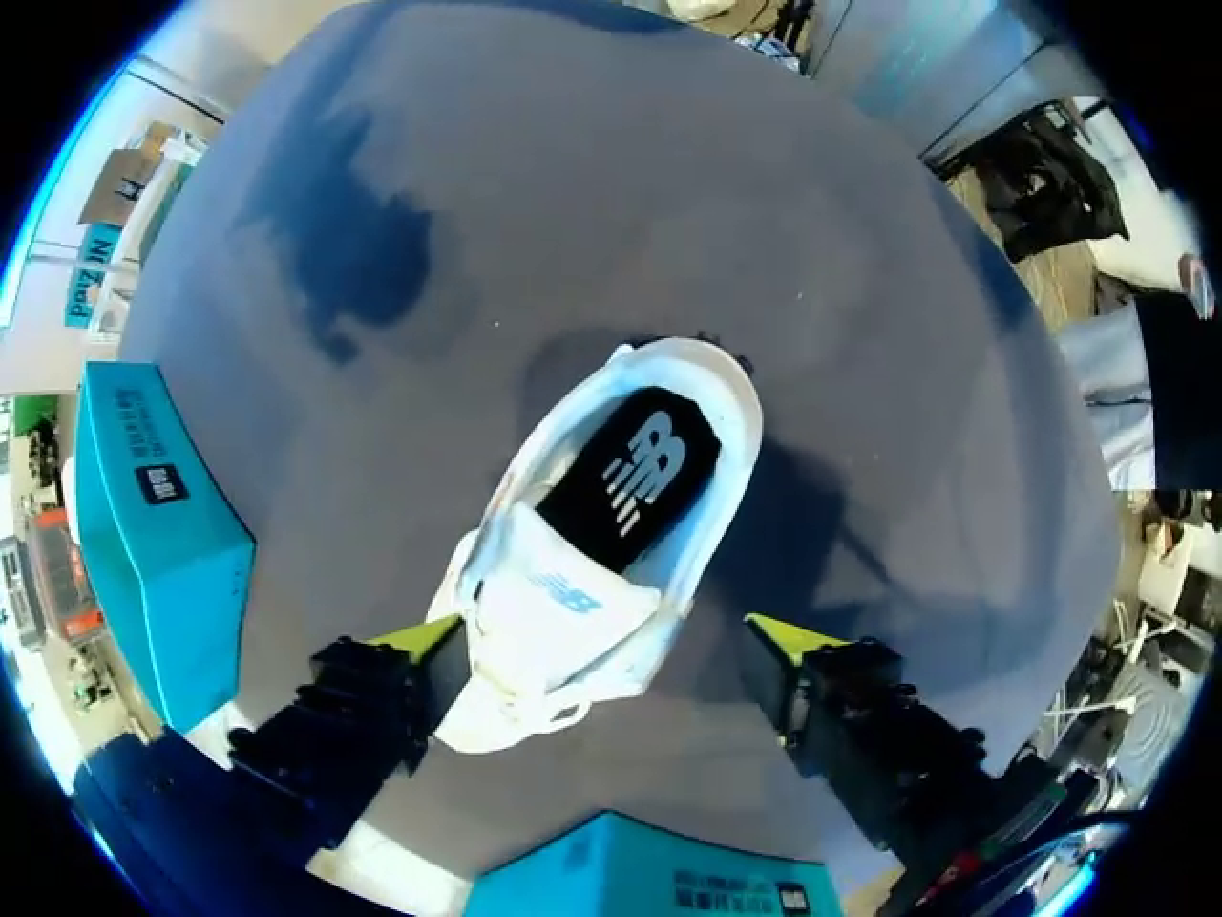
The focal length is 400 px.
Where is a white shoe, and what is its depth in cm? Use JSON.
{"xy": [579, 572], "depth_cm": 14.0}
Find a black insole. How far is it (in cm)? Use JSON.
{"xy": [642, 469], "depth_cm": 19.6}
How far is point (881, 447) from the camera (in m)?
0.228
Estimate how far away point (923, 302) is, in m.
0.215
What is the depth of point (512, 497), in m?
0.152
